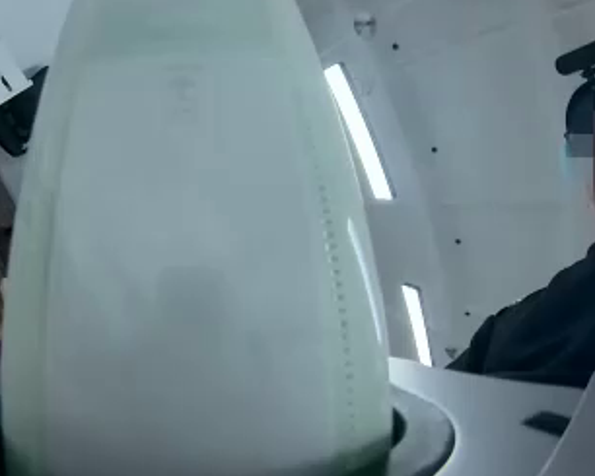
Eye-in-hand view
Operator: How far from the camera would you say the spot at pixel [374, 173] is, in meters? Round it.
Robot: around 2.51 meters
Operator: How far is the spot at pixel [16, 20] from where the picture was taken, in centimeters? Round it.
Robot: around 96 centimeters
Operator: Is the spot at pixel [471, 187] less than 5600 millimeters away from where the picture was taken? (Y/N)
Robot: Y
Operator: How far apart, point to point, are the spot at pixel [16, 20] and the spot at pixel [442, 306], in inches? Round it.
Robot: around 193 inches
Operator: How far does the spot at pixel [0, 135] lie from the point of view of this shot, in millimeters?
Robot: around 1289 millimeters
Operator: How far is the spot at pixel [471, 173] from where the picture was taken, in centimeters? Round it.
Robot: around 274 centimeters
